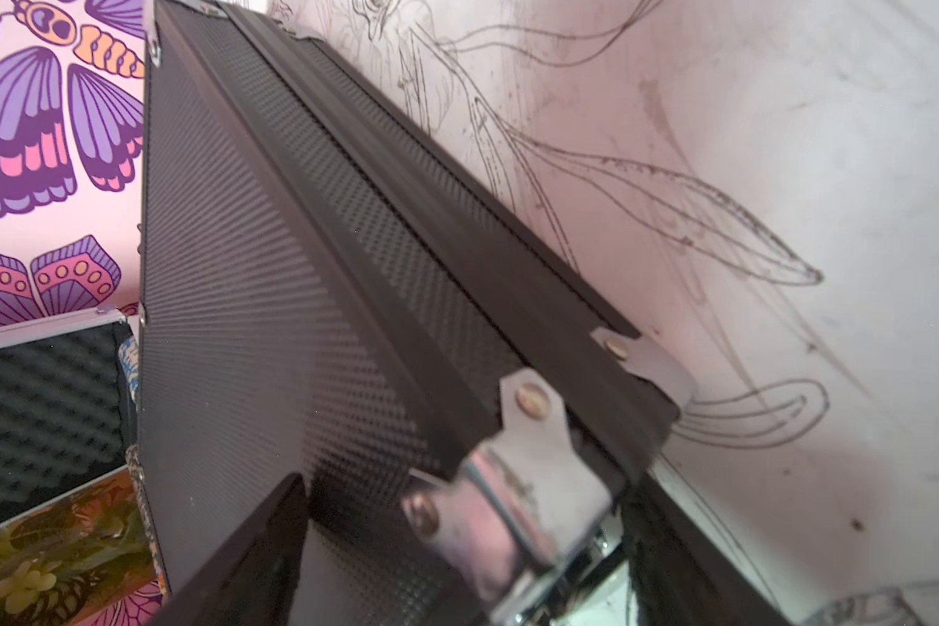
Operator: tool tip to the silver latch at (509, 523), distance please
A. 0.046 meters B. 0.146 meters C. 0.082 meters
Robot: A
